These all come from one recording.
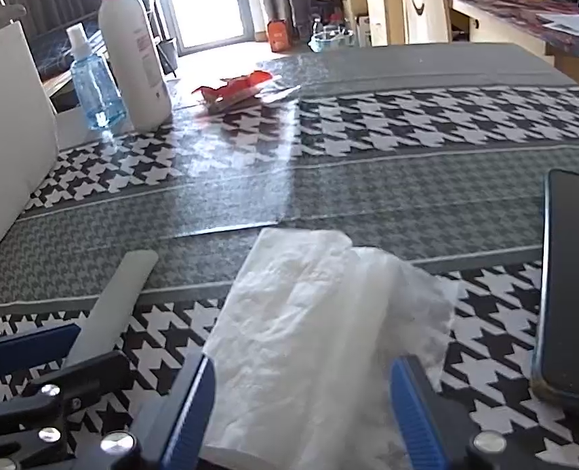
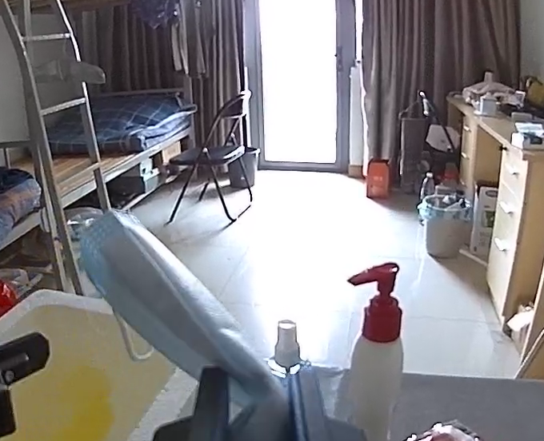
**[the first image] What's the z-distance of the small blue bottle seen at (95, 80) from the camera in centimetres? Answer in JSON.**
{"answer_cm": 41.0}

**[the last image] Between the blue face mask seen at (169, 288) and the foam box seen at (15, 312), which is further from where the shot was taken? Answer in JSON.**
{"answer": "foam box"}

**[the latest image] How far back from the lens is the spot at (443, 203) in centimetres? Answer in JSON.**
{"answer_cm": 249.2}

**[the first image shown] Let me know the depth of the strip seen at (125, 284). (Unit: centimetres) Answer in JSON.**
{"answer_cm": 21.8}

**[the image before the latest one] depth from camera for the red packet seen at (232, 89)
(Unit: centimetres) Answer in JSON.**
{"answer_cm": 38.3}

